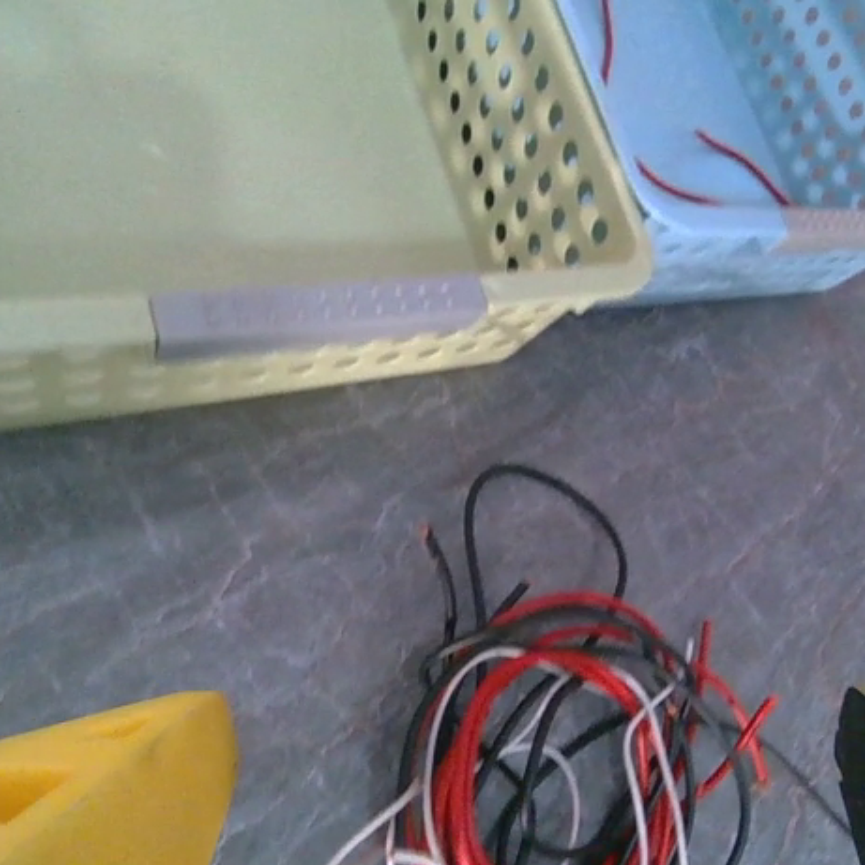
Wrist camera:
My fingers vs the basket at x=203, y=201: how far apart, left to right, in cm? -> left 11.2
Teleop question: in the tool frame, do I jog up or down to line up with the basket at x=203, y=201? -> up
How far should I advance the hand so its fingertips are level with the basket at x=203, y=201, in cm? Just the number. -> 19.0
